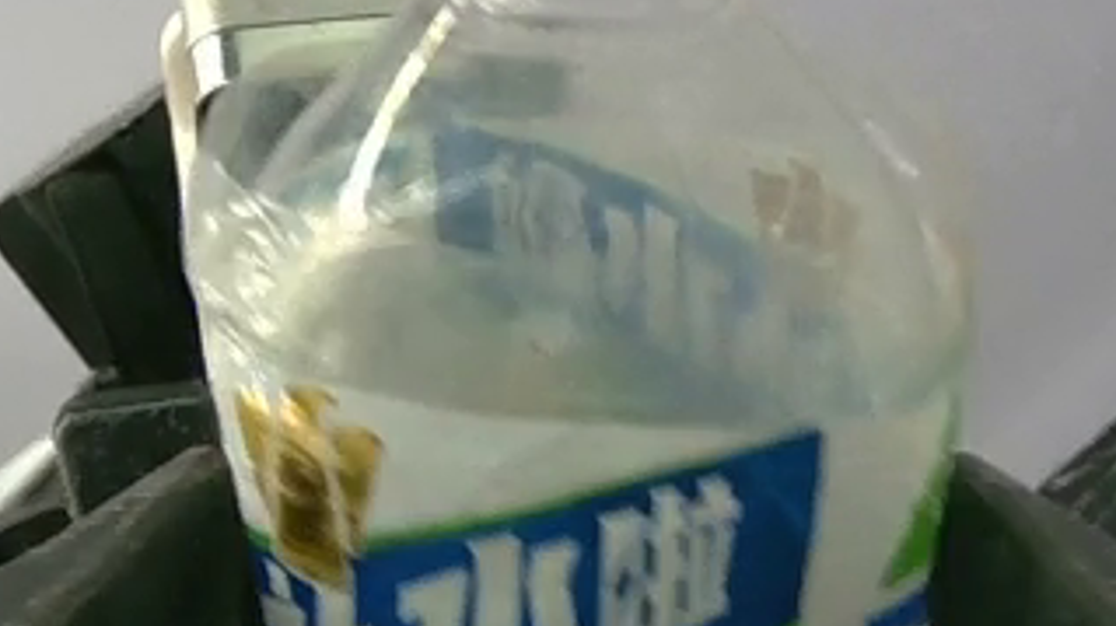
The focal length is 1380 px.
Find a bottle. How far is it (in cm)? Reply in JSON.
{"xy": [585, 316], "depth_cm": 10.3}
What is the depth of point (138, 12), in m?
0.74
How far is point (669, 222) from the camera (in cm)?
10.3
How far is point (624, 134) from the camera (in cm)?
10.4
